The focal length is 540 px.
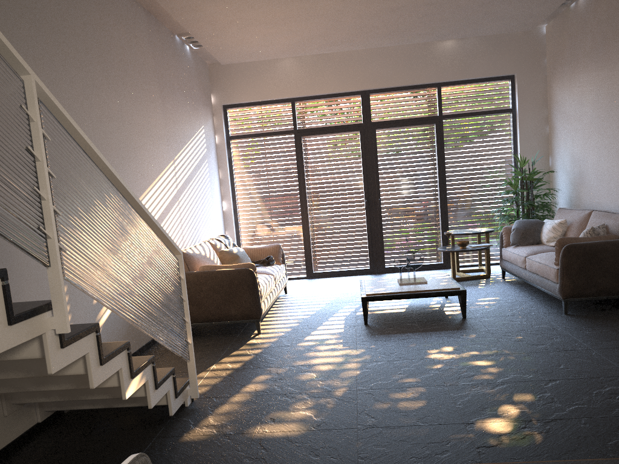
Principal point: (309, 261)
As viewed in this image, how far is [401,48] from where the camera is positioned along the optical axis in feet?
26.8

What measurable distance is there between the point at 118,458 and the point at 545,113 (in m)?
7.68

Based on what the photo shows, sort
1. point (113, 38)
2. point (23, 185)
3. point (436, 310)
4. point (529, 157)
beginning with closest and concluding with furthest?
point (23, 185)
point (113, 38)
point (436, 310)
point (529, 157)

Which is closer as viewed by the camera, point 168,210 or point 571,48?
point 168,210

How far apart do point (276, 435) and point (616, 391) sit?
6.86 ft

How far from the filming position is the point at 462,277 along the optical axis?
7454mm

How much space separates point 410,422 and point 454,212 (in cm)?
598

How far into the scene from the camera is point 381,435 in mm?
2962

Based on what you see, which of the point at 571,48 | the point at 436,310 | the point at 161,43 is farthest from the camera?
the point at 571,48

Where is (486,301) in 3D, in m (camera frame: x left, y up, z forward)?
(-1.99, -0.45, 6.03)

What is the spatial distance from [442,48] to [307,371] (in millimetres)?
6036

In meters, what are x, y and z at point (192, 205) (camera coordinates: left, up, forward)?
(1.54, 0.74, 7.06)

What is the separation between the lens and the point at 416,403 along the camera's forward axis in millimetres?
3357

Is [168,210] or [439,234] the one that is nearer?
[168,210]

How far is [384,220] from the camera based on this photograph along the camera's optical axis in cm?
868

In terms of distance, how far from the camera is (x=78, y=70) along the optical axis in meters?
4.30

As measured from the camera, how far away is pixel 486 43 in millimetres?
8043

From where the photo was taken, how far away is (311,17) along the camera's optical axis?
6272 millimetres

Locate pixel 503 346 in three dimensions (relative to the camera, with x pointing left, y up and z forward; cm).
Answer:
(-158, -69, 436)

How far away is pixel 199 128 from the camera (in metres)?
7.65

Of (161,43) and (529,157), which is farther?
(529,157)

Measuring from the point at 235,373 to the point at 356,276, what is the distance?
464 centimetres

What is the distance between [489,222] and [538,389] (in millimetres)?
5521
